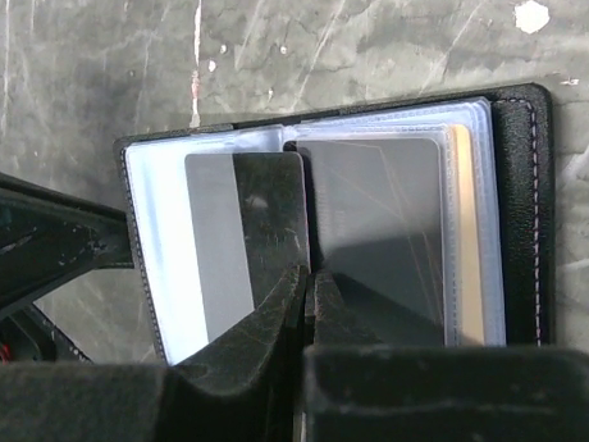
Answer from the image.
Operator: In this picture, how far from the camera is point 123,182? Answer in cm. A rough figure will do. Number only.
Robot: 20
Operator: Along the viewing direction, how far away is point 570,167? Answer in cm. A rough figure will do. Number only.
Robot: 11
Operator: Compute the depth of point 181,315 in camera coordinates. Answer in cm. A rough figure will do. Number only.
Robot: 20
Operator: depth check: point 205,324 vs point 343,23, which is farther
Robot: point 205,324
